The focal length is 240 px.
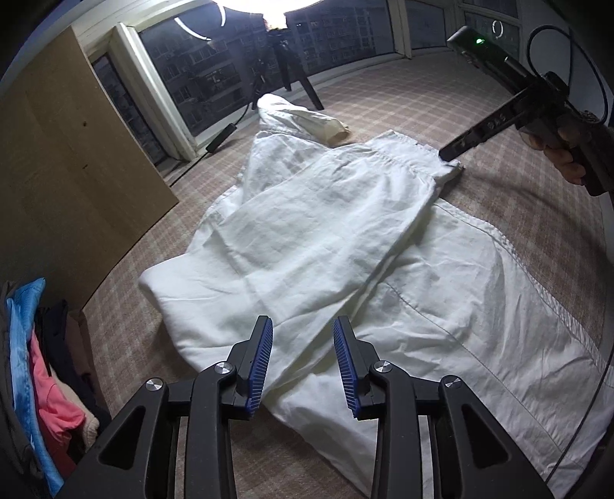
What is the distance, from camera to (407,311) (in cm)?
16.7

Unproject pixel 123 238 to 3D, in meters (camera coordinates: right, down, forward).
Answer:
(-0.299, -0.034, 0.307)

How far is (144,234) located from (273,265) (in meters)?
0.275

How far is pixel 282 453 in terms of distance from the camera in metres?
0.139

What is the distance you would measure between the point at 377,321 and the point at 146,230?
37.3 cm

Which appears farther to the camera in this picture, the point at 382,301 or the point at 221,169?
the point at 221,169

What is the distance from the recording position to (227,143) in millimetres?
424

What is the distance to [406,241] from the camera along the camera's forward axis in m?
0.197

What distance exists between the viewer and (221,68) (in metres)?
0.358

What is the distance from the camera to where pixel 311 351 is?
158mm

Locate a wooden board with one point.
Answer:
[69, 172]

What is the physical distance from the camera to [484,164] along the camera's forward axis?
9.63 inches

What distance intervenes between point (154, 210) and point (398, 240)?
0.360 meters

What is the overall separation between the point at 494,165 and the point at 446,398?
345 mm

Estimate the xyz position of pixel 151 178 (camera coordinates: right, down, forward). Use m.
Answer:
(-0.238, -0.126, 0.299)

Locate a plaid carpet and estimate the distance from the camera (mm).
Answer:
(402, 96), 394 mm

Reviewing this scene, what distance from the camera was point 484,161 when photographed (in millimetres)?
248

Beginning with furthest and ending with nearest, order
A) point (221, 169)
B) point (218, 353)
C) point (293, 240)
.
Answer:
point (221, 169) > point (293, 240) > point (218, 353)

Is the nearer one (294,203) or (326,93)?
(294,203)
